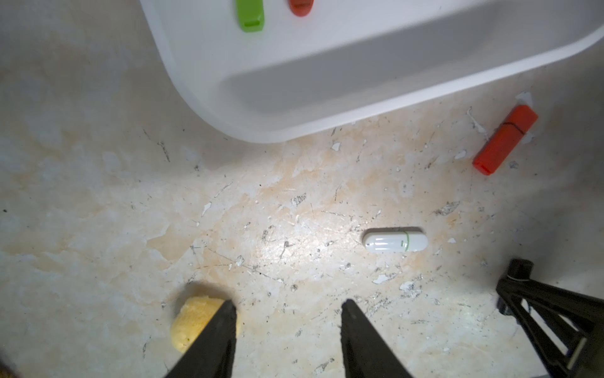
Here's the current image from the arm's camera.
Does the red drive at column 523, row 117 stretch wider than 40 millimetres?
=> no
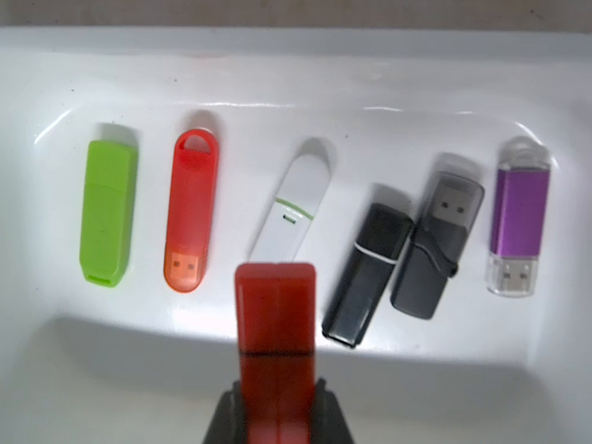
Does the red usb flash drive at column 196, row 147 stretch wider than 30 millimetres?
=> no
